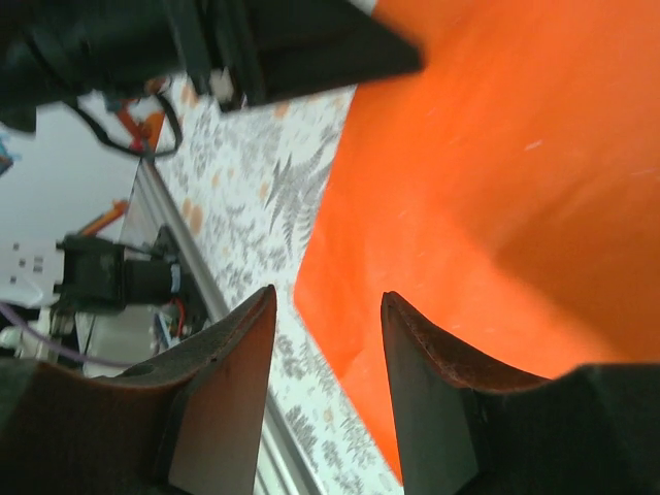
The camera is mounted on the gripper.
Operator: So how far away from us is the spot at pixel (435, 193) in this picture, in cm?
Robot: 19.4cm
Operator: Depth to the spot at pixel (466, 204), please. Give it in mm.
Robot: 184mm
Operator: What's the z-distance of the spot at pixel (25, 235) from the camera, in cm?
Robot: 71.3cm
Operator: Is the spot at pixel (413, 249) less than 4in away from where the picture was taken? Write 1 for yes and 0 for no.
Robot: 0
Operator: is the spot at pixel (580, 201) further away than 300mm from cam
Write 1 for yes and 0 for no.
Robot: 0
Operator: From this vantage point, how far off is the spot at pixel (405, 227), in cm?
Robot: 20.7cm
